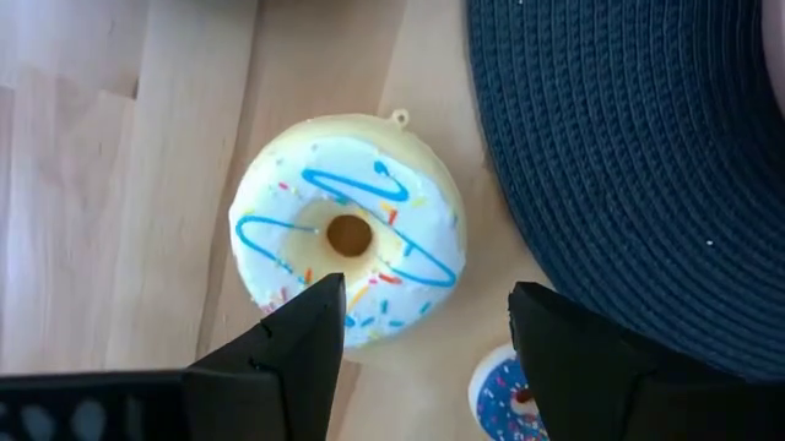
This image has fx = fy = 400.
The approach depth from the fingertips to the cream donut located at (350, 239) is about 4.1 centimeters.
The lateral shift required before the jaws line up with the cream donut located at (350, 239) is 2.7 centimeters to the left.
